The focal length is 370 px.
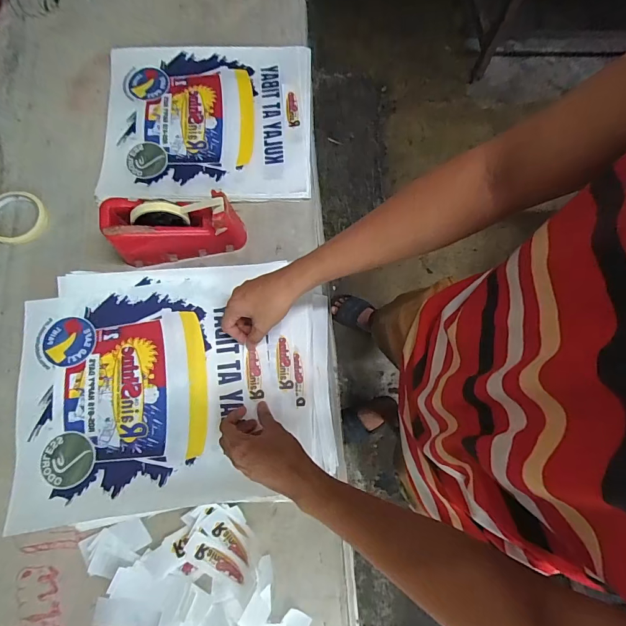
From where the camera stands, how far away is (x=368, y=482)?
4.269ft

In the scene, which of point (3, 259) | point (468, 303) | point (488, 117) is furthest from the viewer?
point (488, 117)

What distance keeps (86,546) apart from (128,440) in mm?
163

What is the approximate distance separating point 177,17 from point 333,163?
2.904 feet

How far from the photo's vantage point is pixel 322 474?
43.1cm

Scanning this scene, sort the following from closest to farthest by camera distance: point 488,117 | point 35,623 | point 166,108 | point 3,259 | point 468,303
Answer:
1. point 468,303
2. point 35,623
3. point 3,259
4. point 166,108
5. point 488,117

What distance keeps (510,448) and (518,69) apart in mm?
1961

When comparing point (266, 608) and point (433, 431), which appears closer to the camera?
point (433, 431)

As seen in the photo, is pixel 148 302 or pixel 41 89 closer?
pixel 148 302

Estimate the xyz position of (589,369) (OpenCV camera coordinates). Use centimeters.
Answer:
(19.0, 3.9, 25.5)

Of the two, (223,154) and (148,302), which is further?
(223,154)

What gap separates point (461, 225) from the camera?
41.3cm

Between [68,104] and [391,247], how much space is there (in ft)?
2.400

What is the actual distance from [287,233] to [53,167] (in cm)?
46.8

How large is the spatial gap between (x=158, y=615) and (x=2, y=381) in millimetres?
422

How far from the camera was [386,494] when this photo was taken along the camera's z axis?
1.296 m

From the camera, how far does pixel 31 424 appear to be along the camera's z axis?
0.534 m

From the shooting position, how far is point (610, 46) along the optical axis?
165.2 cm

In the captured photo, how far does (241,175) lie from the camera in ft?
2.240

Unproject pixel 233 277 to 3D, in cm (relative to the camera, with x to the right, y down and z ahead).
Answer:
(-12.5, -5.6, 58.5)

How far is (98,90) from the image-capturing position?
751 millimetres

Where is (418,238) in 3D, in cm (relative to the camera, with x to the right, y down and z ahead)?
(12.1, -8.5, 42.8)

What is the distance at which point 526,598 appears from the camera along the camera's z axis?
0.301 meters
